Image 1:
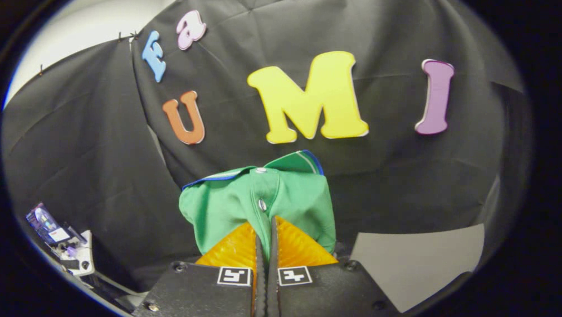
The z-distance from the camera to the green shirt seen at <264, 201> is 14.5 centimeters.
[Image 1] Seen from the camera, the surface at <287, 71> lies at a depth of 50.4 centimeters.
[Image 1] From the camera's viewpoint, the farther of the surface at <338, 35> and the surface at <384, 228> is the surface at <384, 228>.
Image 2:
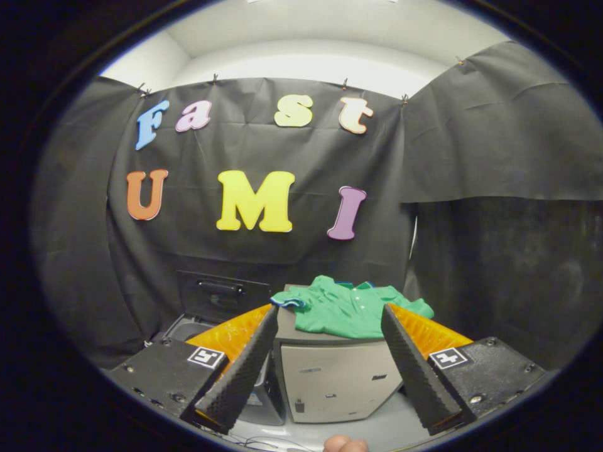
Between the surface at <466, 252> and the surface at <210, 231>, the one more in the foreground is the surface at <466, 252>.
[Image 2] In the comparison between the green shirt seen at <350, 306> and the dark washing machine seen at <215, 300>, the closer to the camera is the green shirt.
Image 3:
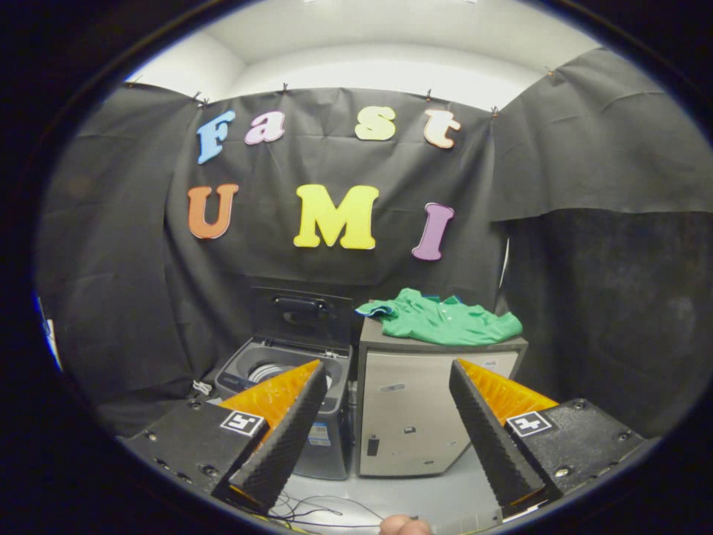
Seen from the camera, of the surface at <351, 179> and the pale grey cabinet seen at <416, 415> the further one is the surface at <351, 179>.
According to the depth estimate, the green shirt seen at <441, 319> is 55.6 centimeters from the camera.
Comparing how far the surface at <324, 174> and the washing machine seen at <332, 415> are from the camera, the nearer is the washing machine seen at <332, 415>.
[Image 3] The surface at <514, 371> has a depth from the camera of 43.9 centimeters.
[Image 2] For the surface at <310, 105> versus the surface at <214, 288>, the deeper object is the surface at <310, 105>.
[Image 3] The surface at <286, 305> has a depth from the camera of 76.6 centimeters.
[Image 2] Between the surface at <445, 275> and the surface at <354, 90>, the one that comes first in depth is the surface at <445, 275>.
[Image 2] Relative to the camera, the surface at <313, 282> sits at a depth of 54.9 centimeters.
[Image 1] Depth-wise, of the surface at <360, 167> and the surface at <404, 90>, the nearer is the surface at <404, 90>.
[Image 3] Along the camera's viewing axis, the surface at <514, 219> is 82.9 centimeters out.
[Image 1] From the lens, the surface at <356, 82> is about 44.7 centimeters away.
